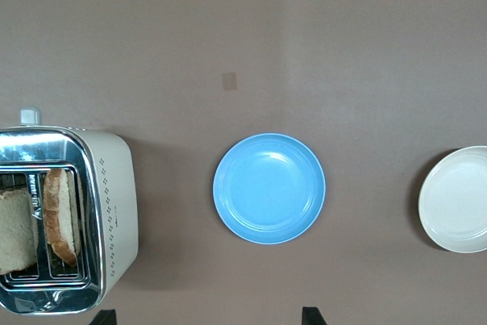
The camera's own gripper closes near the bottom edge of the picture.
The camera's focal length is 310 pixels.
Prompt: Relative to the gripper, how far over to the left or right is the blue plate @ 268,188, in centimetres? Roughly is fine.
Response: 8 right

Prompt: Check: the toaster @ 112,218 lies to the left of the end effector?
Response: Yes.

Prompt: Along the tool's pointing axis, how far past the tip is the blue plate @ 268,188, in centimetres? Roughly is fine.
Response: 41

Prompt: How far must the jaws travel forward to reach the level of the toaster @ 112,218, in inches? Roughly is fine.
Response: 11

